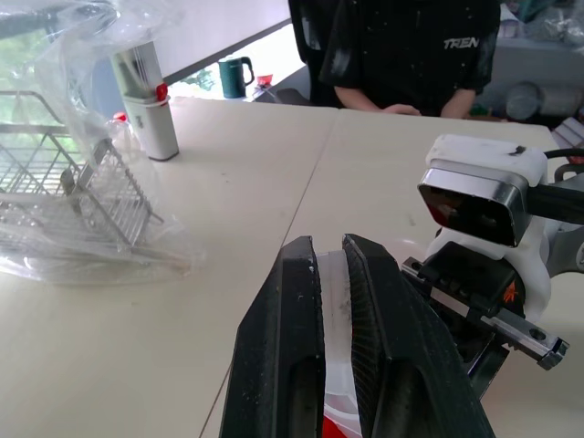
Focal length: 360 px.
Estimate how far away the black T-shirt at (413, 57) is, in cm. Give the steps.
Real span ≈ 44.9 cm
Opposite edges: (326, 57), (492, 57)
Span in pixels = 492 - 326 = 166 px
Depth = focal length · real span / span in pixels = 360 · 44.9 / 166 = 97.4 cm
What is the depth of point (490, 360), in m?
0.167
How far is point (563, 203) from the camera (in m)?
0.137
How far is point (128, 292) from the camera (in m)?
0.374
